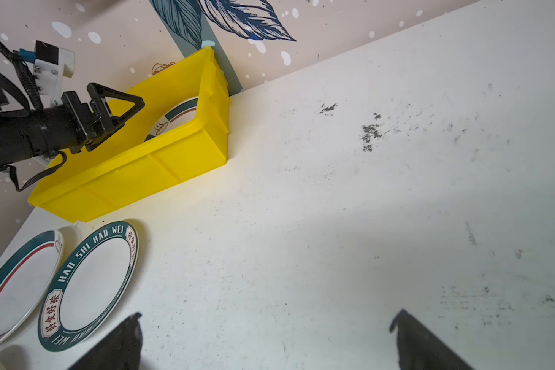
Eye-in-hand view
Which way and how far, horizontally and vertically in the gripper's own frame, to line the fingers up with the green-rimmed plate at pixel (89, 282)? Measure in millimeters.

280 millimeters to the left / 226 millimeters down

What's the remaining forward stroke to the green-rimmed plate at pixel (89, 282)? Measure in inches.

9.2 inches

